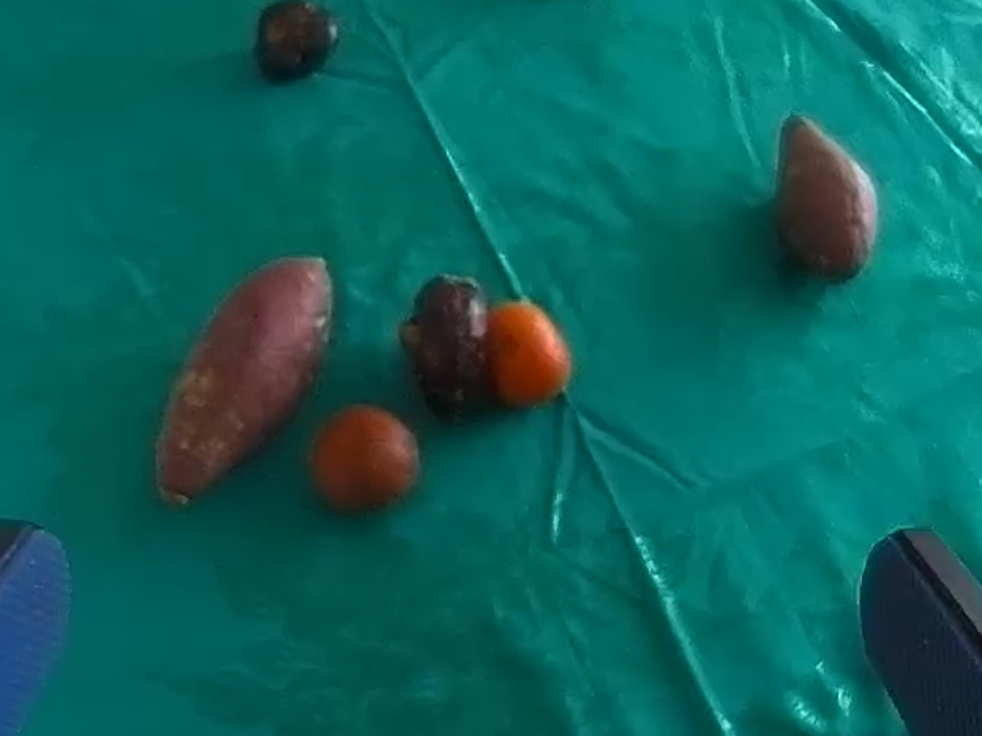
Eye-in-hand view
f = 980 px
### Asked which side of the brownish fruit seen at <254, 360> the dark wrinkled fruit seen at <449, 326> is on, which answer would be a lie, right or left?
left

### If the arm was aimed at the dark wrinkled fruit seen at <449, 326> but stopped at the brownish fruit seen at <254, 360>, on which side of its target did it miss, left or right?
left

